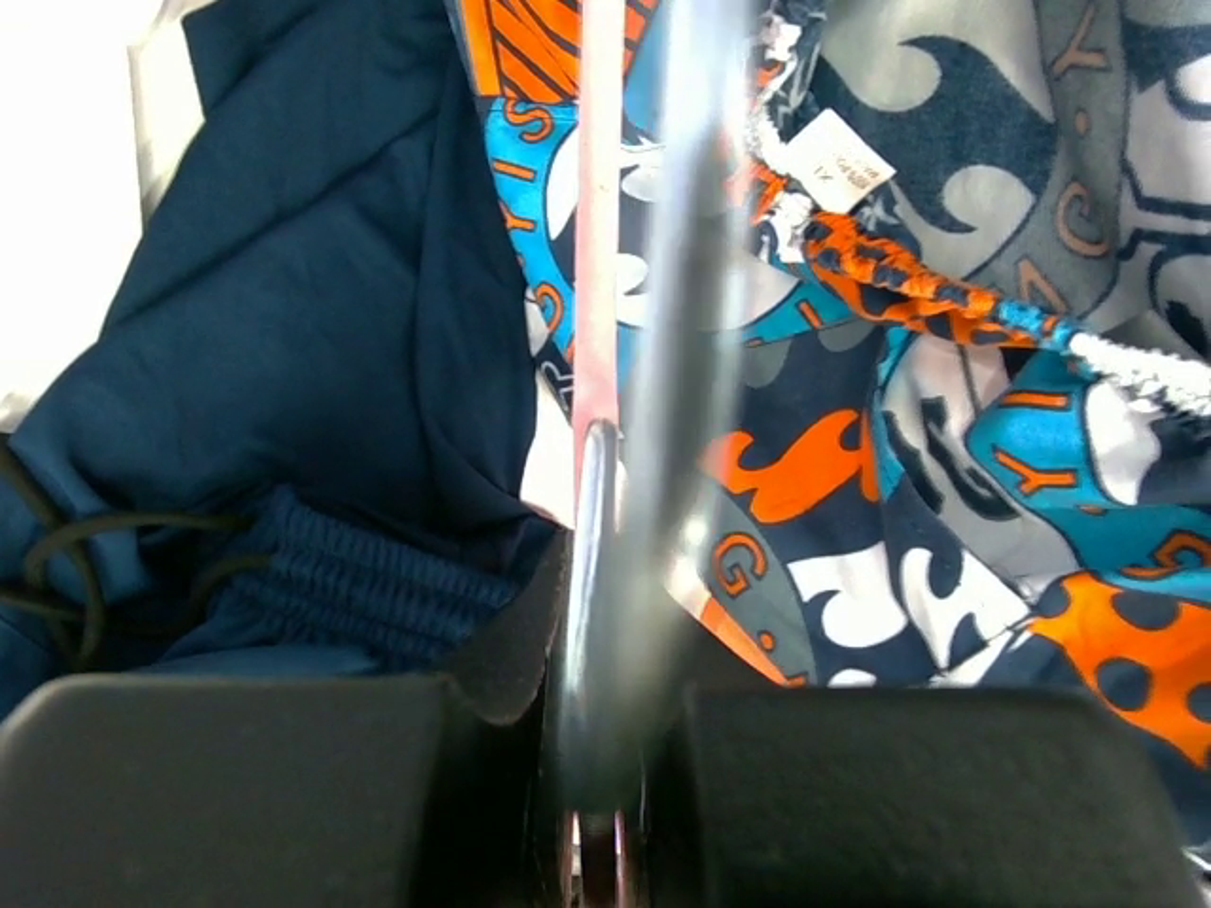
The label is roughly 0.02 m across.
